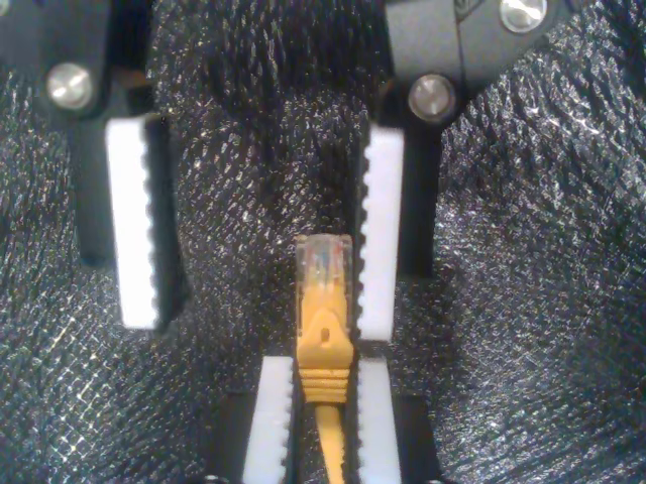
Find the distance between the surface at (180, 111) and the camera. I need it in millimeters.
Roughly 399 mm.

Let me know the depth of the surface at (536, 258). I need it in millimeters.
The depth is 373 mm.

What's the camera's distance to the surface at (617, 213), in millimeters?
Its depth is about 370 mm.

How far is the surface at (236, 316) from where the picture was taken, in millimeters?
About 389 mm.

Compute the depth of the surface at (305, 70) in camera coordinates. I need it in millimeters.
Around 393 mm.

